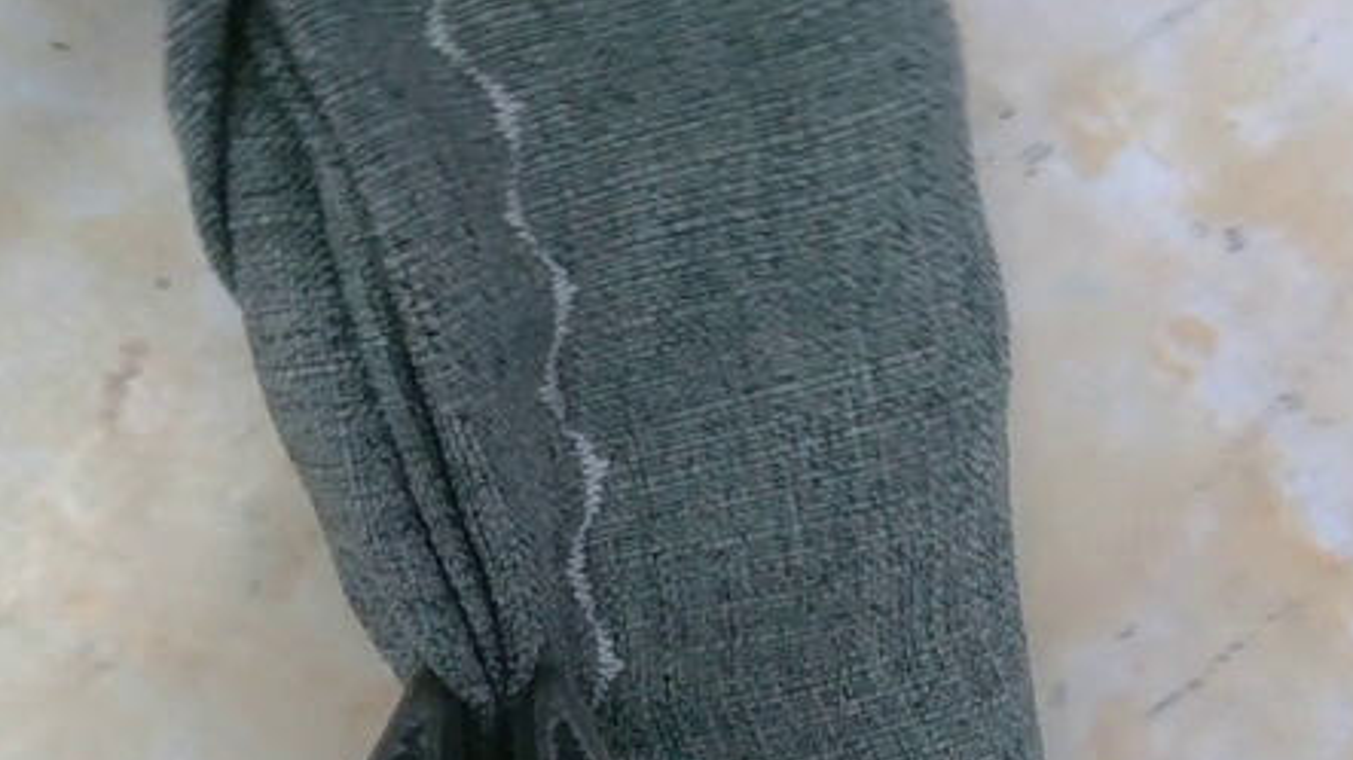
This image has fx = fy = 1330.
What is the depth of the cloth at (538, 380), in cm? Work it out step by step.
Physical size ≈ 8.2 cm
Edges: (278, 424), (1004, 304)
Size in the image = √((1004 - 278)² + (424 - 304)²) = 736 px
Depth = focal length × physical size / size in the image = 1330 × 8.2 / 736 = 14.8 cm
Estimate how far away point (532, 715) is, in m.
0.126
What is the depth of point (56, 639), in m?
0.152
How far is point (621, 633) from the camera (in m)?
0.149
